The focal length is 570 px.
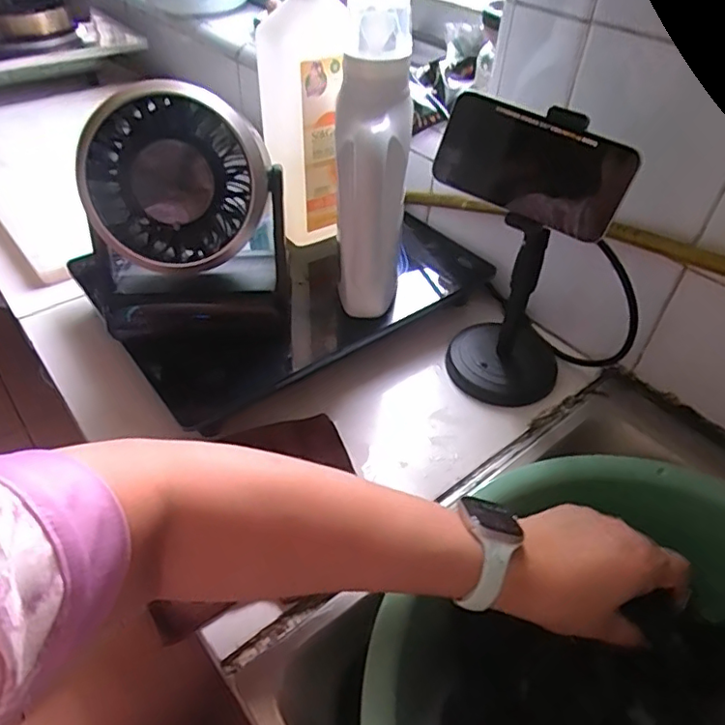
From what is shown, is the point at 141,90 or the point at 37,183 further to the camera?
the point at 37,183

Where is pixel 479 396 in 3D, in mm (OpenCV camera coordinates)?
(114, 33, 550)

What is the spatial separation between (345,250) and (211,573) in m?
0.314

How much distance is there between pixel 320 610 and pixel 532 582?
0.148 meters

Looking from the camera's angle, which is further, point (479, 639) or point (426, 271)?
point (426, 271)

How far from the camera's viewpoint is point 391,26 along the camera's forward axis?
0.449m

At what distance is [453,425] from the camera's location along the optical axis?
1.742 feet

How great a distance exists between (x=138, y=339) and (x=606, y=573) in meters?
0.428

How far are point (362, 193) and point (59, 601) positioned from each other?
0.366 metres

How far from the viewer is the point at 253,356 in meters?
0.520

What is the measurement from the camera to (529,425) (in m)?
0.531

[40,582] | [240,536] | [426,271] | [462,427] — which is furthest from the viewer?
[426,271]

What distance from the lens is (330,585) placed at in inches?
12.77

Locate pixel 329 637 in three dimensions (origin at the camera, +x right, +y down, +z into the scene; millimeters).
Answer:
(-22, 185, 383)

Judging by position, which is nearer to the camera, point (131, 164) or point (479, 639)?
point (479, 639)

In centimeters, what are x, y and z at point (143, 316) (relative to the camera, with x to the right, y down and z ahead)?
(-20.3, -4.2, 52.6)

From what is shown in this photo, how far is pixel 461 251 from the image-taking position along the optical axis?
25.25 inches

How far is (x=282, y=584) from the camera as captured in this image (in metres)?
0.321

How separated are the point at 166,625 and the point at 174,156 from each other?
34.3cm

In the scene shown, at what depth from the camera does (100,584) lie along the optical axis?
24.5cm

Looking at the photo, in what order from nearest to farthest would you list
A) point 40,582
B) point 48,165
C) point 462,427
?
1. point 40,582
2. point 462,427
3. point 48,165

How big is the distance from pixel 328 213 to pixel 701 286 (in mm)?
372

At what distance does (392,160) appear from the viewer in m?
0.467
